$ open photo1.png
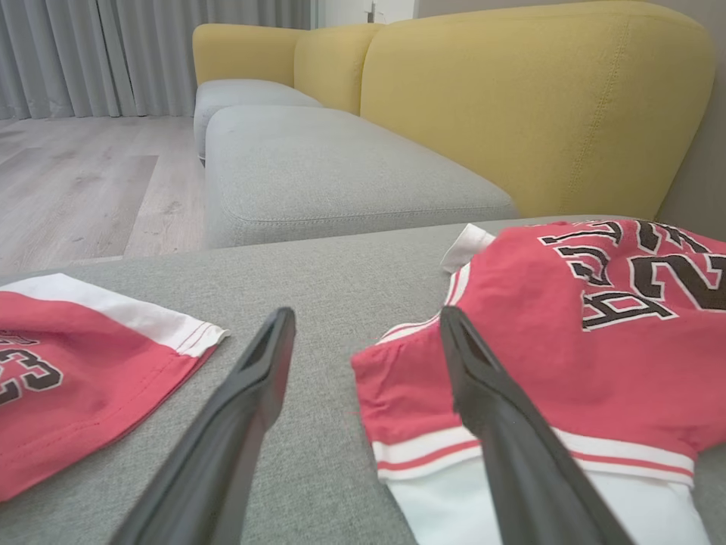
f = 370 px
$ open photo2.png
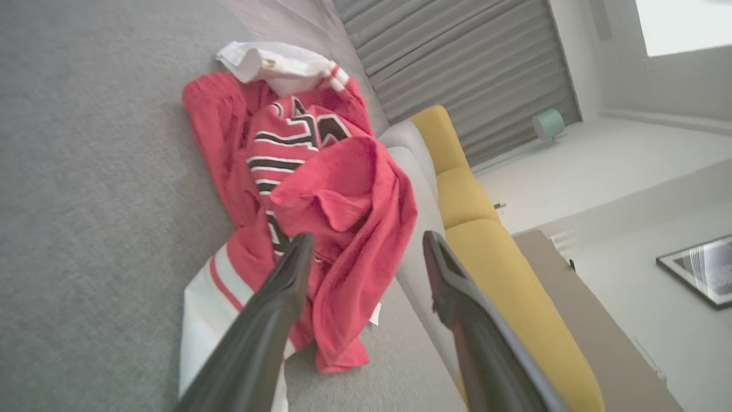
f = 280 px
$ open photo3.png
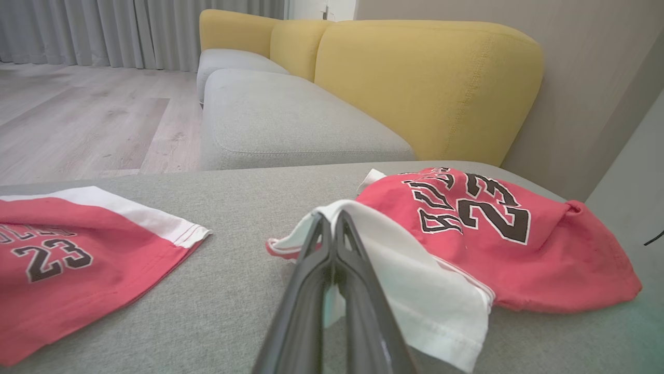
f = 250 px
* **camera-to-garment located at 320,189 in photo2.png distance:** 6.1 in
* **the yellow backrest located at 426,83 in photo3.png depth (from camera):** 29.1 in
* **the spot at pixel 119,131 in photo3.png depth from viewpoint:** 50.9 in
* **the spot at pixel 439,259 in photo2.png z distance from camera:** 3.6 in
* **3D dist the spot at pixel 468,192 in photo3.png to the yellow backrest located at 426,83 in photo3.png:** 22.5 in
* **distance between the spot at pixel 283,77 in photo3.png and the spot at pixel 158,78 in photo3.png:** 77.1 in
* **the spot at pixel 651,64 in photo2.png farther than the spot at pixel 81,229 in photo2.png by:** 83.1 in
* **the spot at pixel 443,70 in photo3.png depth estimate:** 27.0 in
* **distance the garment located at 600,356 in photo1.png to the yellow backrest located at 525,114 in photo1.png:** 26.4 in
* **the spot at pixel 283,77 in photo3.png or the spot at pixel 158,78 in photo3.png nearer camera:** The spot at pixel 283,77 in photo3.png
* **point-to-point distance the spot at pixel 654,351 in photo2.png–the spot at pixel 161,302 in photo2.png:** 68.3 in
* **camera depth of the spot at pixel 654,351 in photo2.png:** 43.9 in
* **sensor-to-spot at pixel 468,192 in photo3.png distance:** 11.5 in
